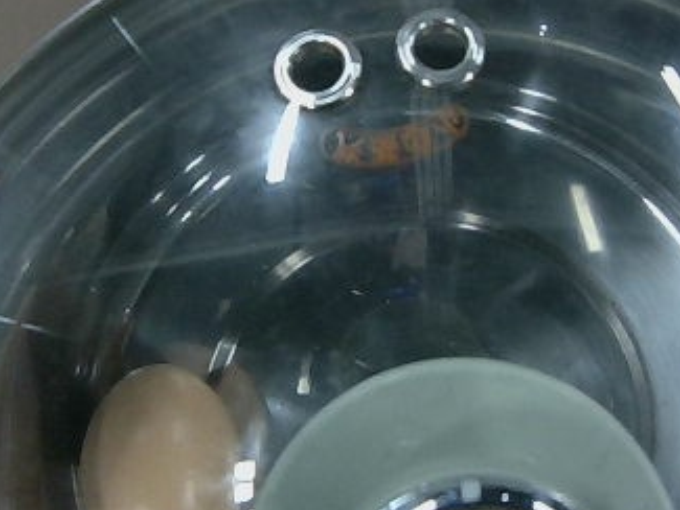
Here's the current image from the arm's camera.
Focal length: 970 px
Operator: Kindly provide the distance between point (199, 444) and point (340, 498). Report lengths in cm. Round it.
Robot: Roughly 11 cm in a straight line.
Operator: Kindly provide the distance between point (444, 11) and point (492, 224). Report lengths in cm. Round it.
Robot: Roughly 7 cm in a straight line.
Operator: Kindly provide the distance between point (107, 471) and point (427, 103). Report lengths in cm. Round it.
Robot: Roughly 12 cm in a straight line.
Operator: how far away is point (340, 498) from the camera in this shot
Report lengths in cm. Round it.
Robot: It's 16 cm away.
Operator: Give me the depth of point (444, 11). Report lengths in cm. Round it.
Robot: 22 cm.
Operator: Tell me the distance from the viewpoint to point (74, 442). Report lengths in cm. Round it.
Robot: Maybe 25 cm.
